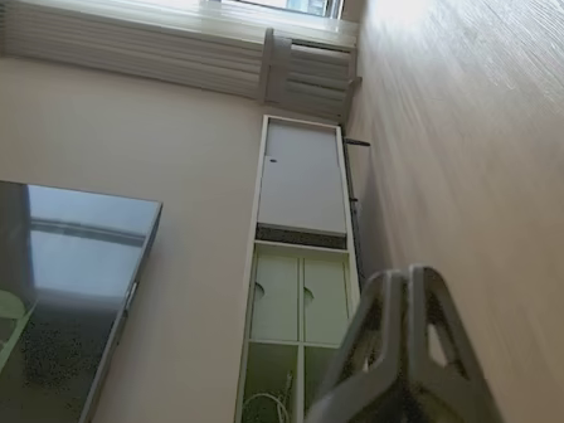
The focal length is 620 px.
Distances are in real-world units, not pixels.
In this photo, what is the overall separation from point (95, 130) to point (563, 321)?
9.262 ft

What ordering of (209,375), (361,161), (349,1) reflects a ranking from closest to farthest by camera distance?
(209,375), (361,161), (349,1)

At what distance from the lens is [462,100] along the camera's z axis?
1.571 meters

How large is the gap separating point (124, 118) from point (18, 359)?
176.6cm

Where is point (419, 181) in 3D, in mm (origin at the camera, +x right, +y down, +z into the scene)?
(436, -93, 1926)

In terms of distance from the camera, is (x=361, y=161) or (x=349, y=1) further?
(x=349, y=1)

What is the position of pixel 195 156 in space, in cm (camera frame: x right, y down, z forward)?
(-41.6, -27.7, 323.5)

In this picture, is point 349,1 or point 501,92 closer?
point 501,92

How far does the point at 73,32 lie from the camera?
12.324ft

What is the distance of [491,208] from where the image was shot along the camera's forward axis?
130.1 centimetres

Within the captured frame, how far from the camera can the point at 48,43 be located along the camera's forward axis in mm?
3812

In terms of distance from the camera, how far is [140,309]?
2.304 meters

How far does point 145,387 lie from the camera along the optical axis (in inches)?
79.44

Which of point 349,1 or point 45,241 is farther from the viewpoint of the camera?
point 349,1

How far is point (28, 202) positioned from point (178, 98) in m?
1.357

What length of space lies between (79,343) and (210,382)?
405 mm

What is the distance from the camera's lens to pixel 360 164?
3.145 metres

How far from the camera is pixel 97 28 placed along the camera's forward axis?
373.2 centimetres

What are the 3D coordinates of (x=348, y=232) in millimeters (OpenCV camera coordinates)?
(233, 73, 2161)

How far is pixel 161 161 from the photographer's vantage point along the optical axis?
3.156 metres

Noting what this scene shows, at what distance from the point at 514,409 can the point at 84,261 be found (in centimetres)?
166.3

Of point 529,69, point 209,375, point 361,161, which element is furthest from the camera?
point 361,161

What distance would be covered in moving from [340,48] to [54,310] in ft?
7.230
